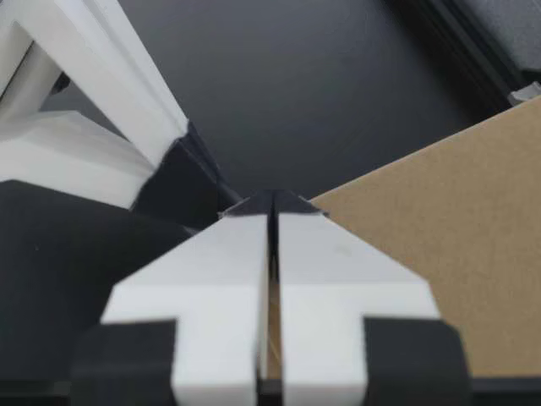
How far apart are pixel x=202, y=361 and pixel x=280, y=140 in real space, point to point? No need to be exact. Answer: I'd say 263 mm.
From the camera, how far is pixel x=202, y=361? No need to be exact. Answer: That's 58 mm.
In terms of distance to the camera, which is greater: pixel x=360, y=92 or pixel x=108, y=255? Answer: Pixel x=360, y=92 sits farther back.
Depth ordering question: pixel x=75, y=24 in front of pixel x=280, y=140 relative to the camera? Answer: Yes
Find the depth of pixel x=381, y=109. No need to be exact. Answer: Close to 325 mm.
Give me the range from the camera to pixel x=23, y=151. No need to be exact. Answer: Somewhere near 124 mm.
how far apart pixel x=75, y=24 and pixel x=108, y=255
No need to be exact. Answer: It comes to 188 mm.
